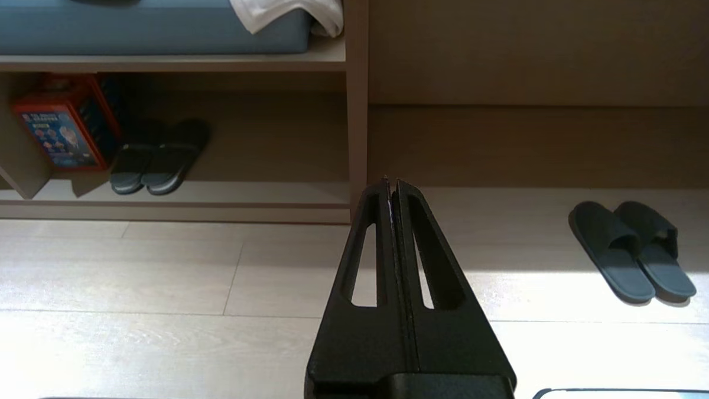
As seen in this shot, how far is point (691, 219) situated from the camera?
0.949 meters

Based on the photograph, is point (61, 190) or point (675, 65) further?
point (675, 65)

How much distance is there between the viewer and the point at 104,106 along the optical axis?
0.999 metres

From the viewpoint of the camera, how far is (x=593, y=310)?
79.4cm

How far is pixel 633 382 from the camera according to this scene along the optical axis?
666 millimetres

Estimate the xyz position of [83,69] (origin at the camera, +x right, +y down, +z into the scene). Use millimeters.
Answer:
(-487, -233, 692)

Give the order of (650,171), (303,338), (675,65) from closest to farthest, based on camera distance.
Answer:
(303,338)
(650,171)
(675,65)

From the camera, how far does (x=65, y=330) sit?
78.9cm

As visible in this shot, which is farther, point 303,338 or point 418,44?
point 418,44

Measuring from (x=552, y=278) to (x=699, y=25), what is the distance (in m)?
0.894

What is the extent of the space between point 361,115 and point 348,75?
0.276 ft

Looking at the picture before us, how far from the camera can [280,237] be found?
94.5 centimetres

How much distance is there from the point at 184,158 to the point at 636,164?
1.252 metres

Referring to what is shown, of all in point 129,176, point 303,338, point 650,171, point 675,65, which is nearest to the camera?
point 303,338

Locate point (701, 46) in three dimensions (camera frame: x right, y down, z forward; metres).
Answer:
(1.020, -0.450, 1.129)

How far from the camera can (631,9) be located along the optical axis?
1.071 metres

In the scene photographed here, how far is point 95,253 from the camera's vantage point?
3.021ft

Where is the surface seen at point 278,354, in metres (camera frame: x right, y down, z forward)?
(-0.150, 0.305, 0.748)

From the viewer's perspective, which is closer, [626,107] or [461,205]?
[461,205]

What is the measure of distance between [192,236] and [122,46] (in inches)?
17.88

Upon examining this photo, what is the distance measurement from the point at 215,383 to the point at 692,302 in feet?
3.254

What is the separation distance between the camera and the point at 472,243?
92.0cm

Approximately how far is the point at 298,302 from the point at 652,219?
0.840m
